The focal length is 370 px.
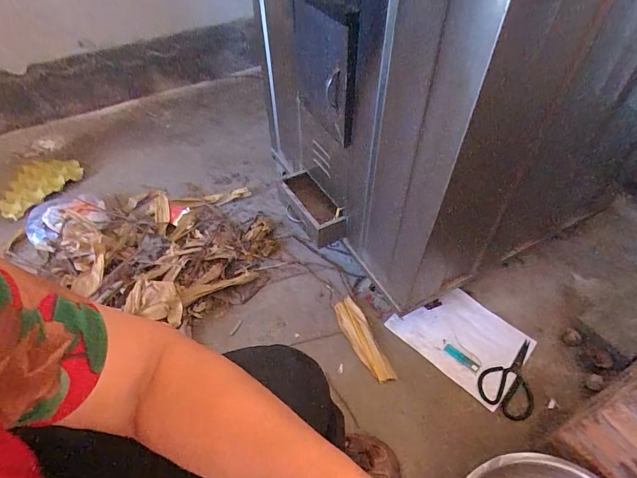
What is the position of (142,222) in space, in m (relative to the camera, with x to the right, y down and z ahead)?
(-0.474, -0.044, 0.993)

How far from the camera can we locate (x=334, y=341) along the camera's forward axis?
0.82 metres

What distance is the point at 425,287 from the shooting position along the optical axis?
2.324ft

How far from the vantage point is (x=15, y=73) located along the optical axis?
1.27 m

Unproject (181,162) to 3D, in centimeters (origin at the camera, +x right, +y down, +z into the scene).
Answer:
(-44.2, -24.5, 118.9)

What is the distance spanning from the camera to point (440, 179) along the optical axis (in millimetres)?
524

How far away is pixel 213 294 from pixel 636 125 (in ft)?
3.00

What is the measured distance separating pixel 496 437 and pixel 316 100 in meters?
0.73

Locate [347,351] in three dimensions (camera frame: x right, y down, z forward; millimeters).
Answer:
(62, 244, 798)

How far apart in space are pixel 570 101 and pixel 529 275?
0.46 meters

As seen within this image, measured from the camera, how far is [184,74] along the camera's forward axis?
1356 millimetres

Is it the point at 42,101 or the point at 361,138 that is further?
the point at 42,101

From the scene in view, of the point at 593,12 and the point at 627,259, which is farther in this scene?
the point at 627,259

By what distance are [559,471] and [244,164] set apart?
1.01m

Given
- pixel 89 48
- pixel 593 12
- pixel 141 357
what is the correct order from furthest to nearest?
pixel 89 48 → pixel 593 12 → pixel 141 357

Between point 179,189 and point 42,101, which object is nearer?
point 179,189

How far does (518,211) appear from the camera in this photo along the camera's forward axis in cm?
68.1

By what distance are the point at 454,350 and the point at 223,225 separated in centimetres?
65.6

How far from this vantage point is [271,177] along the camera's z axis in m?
1.09

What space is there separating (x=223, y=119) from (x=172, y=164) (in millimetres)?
225

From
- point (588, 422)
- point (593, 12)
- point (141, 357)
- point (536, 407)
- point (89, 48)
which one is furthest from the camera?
point (89, 48)

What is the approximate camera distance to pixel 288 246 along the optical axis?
96.5 centimetres

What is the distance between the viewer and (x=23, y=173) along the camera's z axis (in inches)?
43.43
